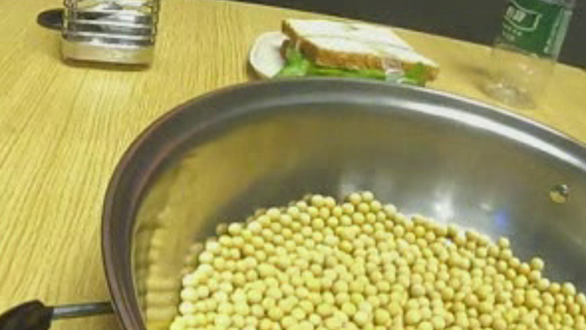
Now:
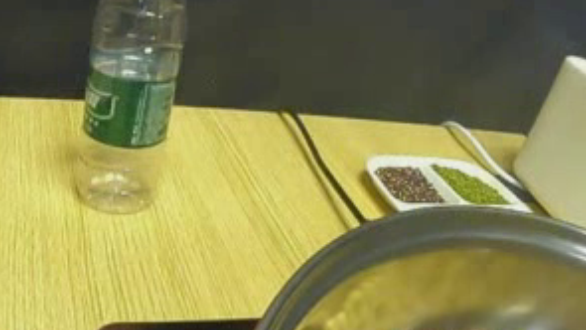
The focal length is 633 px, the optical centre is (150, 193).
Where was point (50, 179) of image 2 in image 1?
[458, 79]
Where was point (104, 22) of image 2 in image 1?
out of view
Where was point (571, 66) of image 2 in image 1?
out of view
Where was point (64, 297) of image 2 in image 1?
hidden
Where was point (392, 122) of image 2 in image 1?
out of view
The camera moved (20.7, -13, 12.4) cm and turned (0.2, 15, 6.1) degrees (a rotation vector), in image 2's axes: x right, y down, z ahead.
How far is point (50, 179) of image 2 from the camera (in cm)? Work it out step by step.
In image 1: (458, 79)
Lens distortion: too large to triangulate
Estimated depth ≈ 47.5 cm
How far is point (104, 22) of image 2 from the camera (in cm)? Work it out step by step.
In image 1: out of view, so can't triangulate
Estimated depth ≈ 39.2 cm
